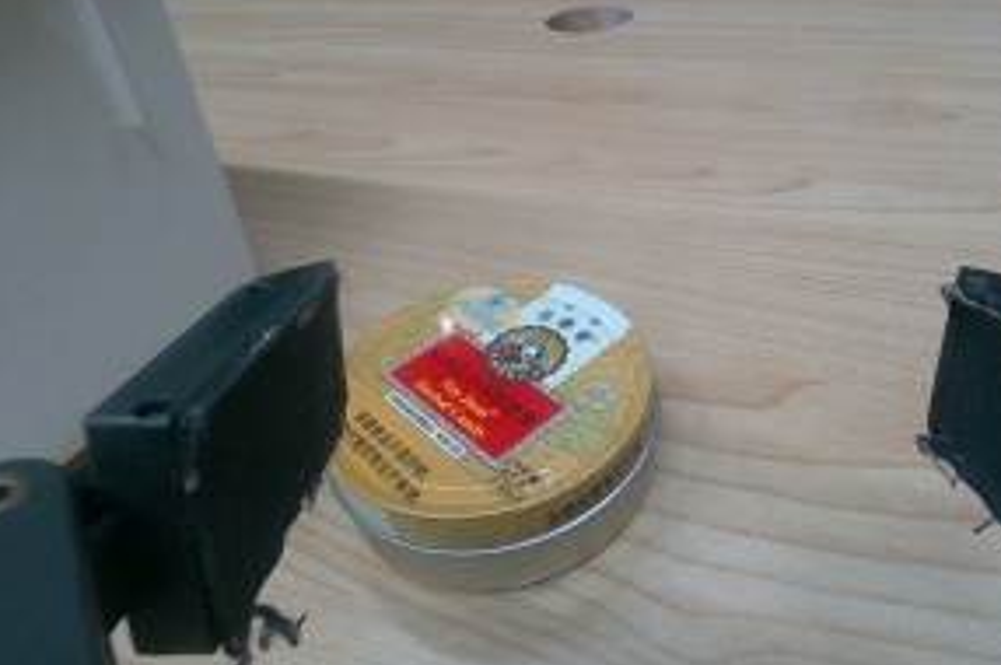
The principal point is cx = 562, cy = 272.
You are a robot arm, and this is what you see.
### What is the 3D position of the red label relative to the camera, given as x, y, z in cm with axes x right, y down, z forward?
-1.4, 2.7, 15.4

